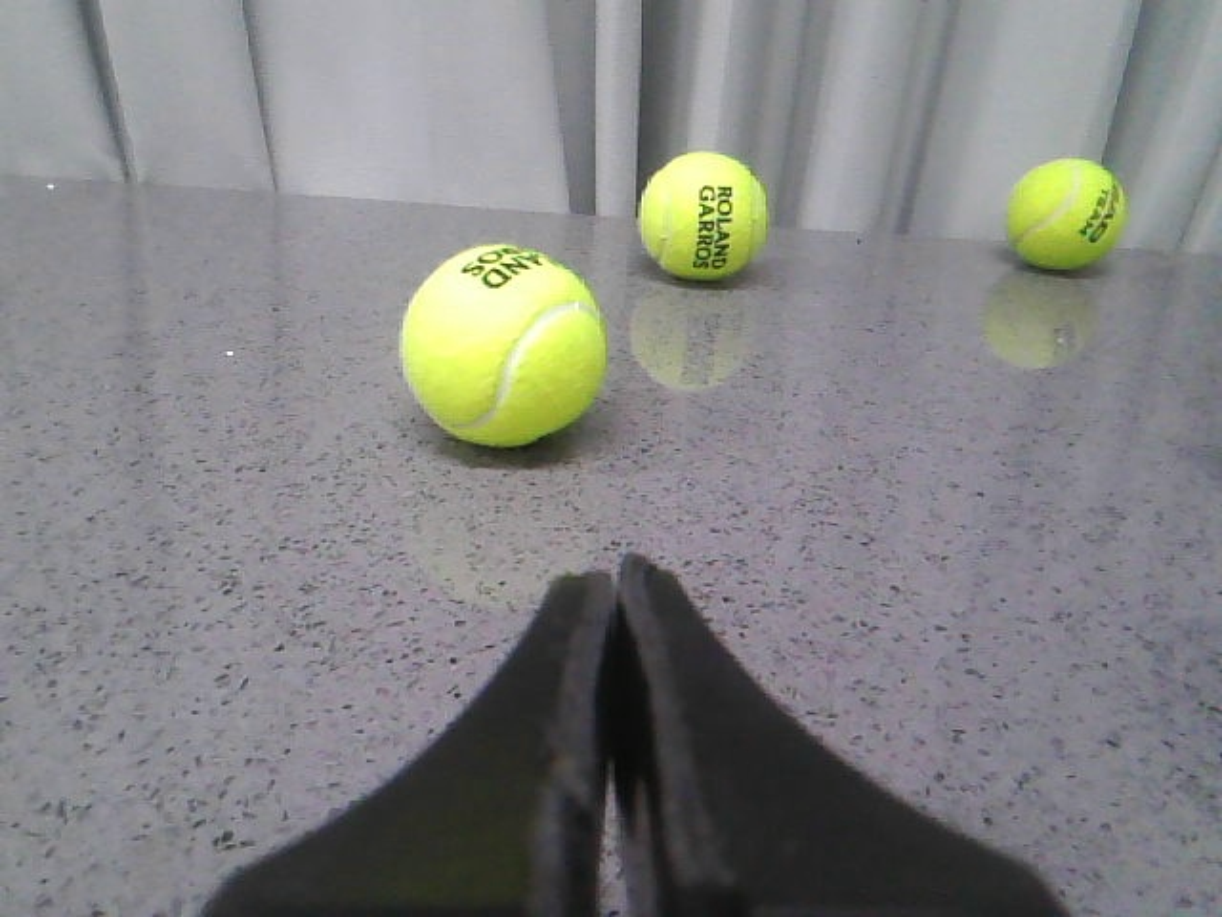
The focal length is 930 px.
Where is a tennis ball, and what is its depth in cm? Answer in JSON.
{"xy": [503, 339], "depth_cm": 28.5}
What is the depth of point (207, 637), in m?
0.23
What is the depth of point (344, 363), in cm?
38.4
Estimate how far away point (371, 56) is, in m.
0.60
